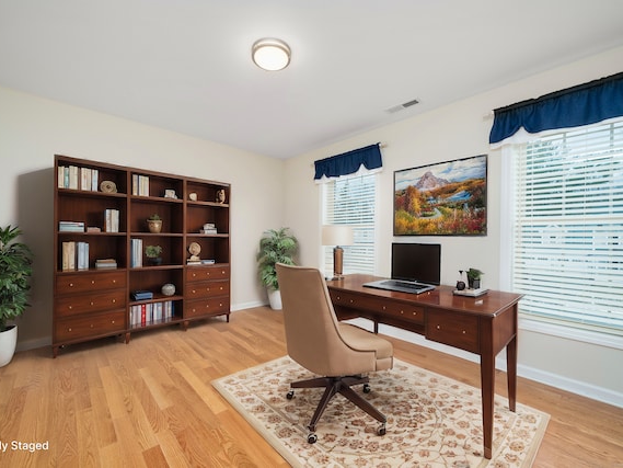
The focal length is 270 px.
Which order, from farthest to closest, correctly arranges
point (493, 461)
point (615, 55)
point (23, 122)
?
point (23, 122) → point (615, 55) → point (493, 461)

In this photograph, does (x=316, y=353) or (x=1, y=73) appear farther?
(x=1, y=73)

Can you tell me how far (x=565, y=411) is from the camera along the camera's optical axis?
6.55 feet

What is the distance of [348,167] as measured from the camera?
12.8ft

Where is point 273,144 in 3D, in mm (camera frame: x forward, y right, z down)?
(4229, -614, -1403)

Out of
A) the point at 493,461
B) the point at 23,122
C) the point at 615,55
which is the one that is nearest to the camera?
the point at 493,461

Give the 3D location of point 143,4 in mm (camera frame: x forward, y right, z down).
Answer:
(1658, -1057, -1437)

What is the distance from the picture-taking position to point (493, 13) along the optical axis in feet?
5.97

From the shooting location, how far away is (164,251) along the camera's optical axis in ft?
11.9

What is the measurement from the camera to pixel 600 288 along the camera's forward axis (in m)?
2.22

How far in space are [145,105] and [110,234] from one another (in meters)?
1.47

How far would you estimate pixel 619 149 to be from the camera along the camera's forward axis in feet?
7.09

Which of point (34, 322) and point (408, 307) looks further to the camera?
point (34, 322)

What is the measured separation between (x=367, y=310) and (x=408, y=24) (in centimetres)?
207

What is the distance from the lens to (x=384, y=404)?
200 centimetres

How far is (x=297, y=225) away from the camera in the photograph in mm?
4836

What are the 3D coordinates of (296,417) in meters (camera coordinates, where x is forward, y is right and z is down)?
(1.83, -0.11, 1.23)

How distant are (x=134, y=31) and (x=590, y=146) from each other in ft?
11.7

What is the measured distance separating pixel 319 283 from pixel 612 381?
7.80 feet

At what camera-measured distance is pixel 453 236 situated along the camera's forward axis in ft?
9.66

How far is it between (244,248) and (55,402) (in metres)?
2.95

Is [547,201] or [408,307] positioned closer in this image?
[408,307]

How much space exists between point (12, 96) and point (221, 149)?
2.29 meters
